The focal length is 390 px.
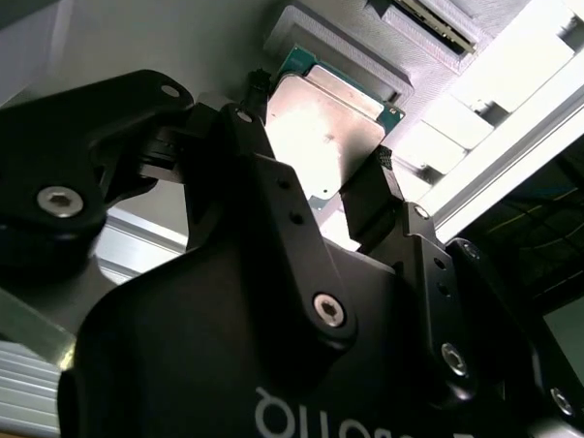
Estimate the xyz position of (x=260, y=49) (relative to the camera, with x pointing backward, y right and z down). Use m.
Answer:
(-0.149, -0.012, -0.066)

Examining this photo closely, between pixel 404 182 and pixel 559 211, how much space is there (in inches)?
52.72

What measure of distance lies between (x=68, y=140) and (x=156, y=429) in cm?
5.6

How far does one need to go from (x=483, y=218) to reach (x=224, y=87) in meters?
1.307

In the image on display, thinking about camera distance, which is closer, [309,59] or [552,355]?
[552,355]

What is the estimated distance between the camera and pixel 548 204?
123.2cm

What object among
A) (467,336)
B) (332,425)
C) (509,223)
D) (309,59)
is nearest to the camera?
(332,425)

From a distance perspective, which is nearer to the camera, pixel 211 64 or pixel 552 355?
pixel 552 355

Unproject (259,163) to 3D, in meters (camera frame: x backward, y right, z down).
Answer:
(-0.093, -0.008, -0.013)

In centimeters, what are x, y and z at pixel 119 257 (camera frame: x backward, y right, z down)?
(-22.8, -10.3, 2.3)

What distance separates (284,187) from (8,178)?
55 mm

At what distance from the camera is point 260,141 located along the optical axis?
0.107m

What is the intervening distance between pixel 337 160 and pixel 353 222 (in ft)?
0.086

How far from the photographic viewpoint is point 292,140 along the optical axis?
150 millimetres

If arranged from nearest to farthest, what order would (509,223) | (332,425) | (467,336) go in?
(332,425), (467,336), (509,223)

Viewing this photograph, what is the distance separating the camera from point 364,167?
161 millimetres

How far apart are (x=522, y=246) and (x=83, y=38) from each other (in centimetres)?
153.6

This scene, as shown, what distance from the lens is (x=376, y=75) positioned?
146 mm

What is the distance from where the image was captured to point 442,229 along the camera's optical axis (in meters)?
0.218

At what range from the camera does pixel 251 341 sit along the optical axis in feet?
0.217

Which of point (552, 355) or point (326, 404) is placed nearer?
point (326, 404)

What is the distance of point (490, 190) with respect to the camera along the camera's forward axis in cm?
20.0

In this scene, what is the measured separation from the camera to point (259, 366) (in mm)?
63
